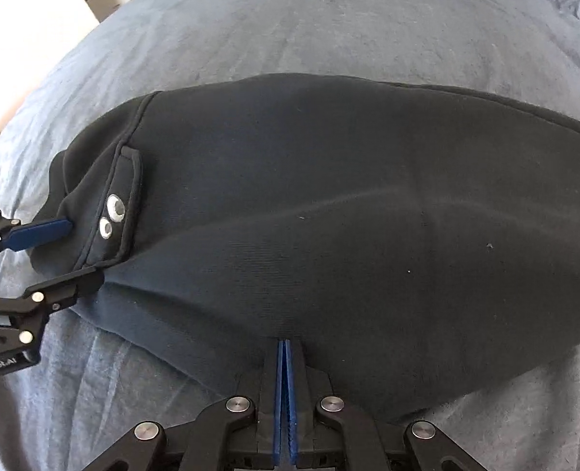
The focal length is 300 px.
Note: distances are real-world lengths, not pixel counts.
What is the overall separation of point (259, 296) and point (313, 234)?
34 mm

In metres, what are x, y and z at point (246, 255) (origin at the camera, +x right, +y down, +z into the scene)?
(-0.018, 0.008, 0.125)

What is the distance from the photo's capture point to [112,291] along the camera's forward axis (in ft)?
0.476

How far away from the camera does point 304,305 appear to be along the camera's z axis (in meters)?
0.115

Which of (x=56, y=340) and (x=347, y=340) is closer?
(x=347, y=340)

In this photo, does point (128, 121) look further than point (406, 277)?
Yes

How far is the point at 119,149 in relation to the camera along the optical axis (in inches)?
6.17

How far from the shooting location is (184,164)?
0.502ft

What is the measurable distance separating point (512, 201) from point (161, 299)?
0.598 ft

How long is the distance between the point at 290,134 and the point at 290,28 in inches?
7.86

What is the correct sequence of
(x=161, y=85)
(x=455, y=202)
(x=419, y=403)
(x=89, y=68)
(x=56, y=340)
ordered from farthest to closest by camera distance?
1. (x=89, y=68)
2. (x=161, y=85)
3. (x=56, y=340)
4. (x=455, y=202)
5. (x=419, y=403)

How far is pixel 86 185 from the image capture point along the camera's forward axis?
16.4cm

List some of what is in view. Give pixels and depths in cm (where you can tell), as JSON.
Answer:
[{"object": "bedspread", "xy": [351, 6]}, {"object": "pants", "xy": [351, 222], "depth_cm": 12.1}]

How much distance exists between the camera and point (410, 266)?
0.112 metres

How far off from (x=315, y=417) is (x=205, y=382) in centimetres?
6.7

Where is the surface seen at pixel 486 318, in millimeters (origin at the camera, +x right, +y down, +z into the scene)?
(82, 32, 102)

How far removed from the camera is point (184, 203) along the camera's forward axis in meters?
0.147

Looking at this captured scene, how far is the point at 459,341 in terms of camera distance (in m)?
0.101
